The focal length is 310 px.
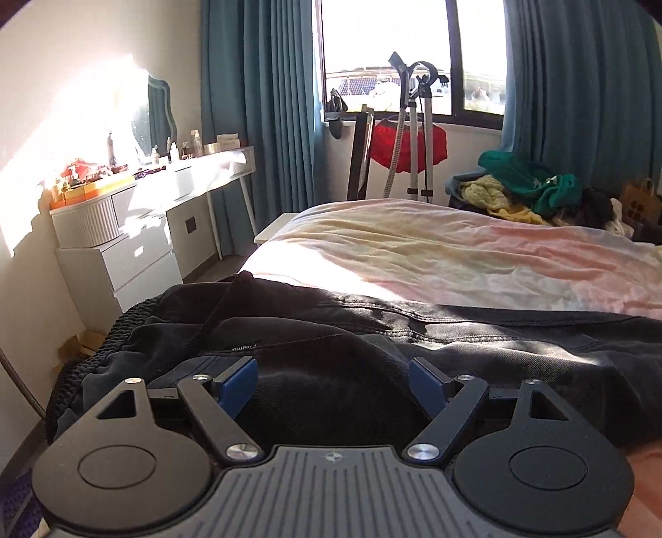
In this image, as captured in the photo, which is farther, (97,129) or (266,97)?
(266,97)

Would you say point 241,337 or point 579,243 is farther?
point 579,243

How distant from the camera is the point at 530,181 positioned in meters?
1.288

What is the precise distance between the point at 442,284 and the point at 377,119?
5.103ft

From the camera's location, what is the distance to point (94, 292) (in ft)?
2.972

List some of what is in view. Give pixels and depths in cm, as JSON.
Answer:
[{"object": "bed", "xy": [435, 257], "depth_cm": 51.7}, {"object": "elastic drawstring waistband", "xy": [118, 340], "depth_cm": 26.0}, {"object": "rack", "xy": [413, 152], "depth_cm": 126.1}]

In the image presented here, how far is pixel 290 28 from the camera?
4.279ft

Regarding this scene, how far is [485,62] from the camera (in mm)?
1308

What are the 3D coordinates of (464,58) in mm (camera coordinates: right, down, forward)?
(794, -1398, 1342)

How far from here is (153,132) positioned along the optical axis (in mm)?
1260

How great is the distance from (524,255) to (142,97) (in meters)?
1.714

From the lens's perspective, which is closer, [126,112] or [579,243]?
[579,243]

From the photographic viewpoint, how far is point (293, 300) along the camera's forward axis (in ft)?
1.100

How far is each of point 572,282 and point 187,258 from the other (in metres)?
1.909

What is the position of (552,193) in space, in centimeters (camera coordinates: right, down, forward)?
(104.4, -45.7, 114.6)

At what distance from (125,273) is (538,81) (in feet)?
7.103

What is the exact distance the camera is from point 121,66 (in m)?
0.918

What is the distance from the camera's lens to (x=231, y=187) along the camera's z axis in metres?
1.849
